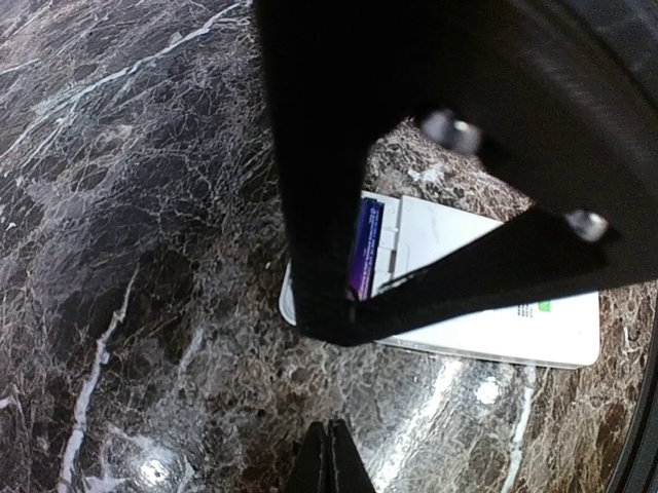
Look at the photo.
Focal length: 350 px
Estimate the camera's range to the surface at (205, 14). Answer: Estimated at 18 centimeters.
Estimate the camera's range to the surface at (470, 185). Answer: Estimated at 16 centimeters.
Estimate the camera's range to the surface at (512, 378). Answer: Estimated at 12 centimeters.
